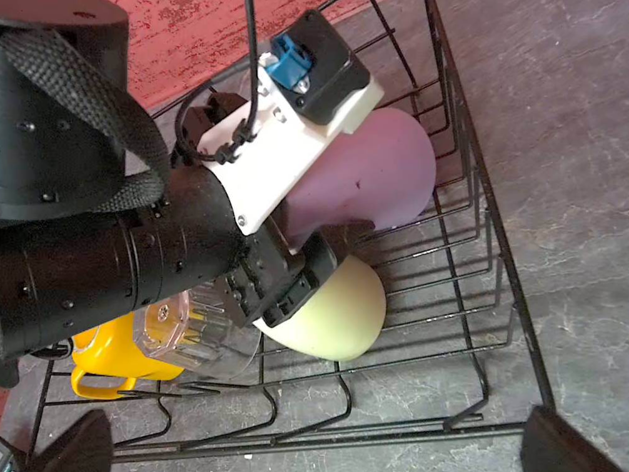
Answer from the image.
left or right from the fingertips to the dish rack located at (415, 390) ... right
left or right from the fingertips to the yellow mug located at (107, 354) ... left
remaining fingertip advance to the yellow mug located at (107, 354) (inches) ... 8.5
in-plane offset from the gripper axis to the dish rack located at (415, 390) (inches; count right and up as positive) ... (3.2, -7.4)
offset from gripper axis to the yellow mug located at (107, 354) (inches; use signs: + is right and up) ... (-7.3, -7.9)
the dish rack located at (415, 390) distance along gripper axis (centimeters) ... 17.2
